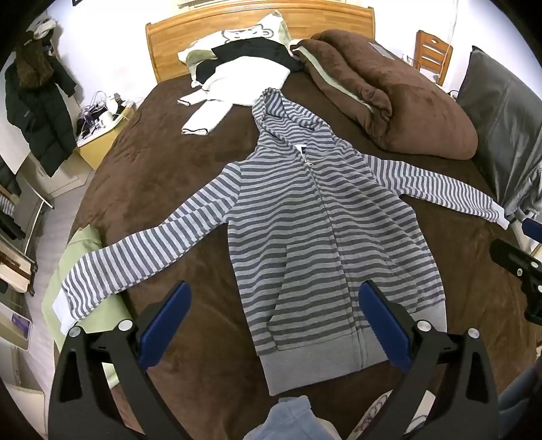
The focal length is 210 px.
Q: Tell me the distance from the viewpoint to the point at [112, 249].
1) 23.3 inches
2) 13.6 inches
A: 2
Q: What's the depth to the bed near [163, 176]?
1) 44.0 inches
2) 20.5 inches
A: 2
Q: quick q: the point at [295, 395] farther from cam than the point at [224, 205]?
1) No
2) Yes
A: 1
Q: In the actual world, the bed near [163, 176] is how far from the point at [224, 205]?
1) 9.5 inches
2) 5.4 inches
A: 1
